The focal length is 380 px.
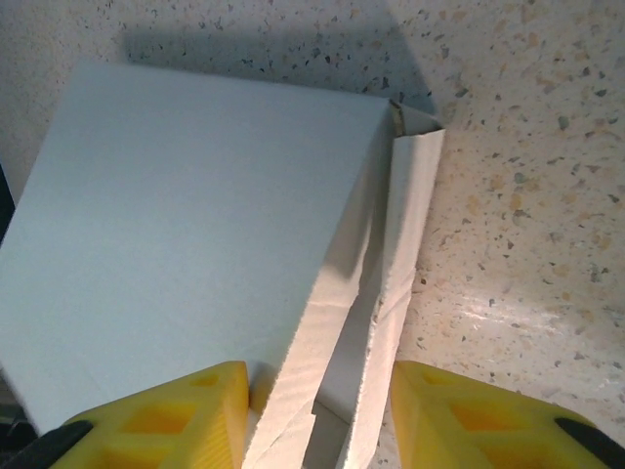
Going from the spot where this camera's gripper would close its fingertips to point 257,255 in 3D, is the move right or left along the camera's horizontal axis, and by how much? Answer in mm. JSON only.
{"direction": "left", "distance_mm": 18}

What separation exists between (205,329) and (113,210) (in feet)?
0.230

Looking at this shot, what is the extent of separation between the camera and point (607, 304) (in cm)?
9.3

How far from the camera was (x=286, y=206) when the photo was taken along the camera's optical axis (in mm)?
107

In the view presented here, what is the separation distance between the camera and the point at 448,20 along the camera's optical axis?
10.0 cm

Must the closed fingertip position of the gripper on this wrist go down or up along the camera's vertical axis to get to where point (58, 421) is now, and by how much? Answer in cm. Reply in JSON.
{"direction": "down", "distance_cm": 3.8}

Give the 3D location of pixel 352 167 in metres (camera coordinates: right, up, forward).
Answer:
(0.010, 0.018, 0.098)

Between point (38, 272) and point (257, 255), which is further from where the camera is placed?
point (38, 272)

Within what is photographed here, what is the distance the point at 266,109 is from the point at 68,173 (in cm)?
11.3

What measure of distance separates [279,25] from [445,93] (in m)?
0.070

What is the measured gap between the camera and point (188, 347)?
11.8cm

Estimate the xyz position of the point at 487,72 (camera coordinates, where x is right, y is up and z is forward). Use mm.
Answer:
(45, 43, 98)

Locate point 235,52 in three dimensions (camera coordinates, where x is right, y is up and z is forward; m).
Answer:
(-0.032, 0.077, 0.158)

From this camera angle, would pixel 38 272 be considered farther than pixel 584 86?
Yes

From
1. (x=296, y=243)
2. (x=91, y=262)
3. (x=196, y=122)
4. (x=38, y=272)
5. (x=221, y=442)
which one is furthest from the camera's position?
(x=38, y=272)

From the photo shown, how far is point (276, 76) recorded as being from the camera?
0.478 feet

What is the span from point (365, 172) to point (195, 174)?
6.1 centimetres

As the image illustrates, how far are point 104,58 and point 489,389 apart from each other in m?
0.275

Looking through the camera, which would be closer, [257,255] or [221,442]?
[221,442]

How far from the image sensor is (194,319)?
4.65 inches

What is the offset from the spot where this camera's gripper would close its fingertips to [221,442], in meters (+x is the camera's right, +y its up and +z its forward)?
(-0.019, -0.003, -0.022)

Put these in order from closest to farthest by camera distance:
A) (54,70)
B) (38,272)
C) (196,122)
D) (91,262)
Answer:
(196,122)
(91,262)
(38,272)
(54,70)

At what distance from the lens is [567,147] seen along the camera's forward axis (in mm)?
90

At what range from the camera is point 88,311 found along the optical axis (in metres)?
0.149

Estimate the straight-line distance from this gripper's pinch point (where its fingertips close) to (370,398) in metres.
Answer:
0.045

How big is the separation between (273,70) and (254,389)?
114 millimetres

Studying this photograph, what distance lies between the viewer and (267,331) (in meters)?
0.103
